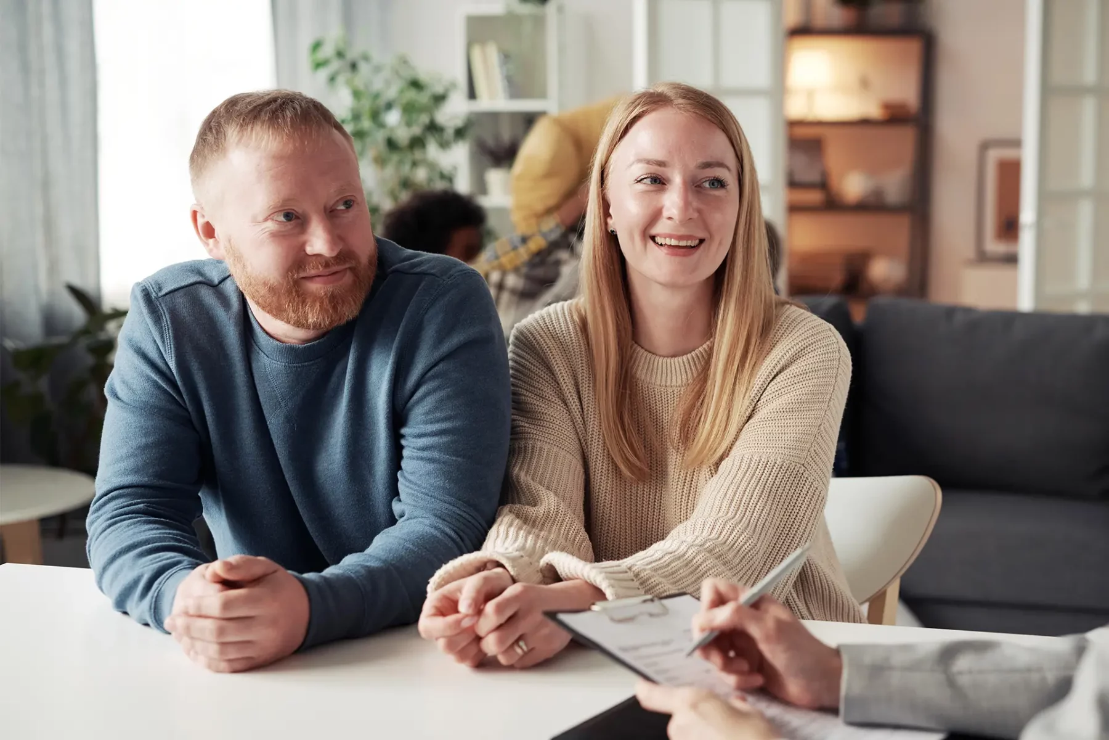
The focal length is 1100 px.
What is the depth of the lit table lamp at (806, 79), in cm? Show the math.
Endpoints: (808, 48), (808, 120)
Actual size ≈ 39.1 cm
Size in pixels = 120 - 48 = 72 px
Distance = focal length × actual size / size in pixels = 1100 × 39.1 / 72 = 597.4 cm
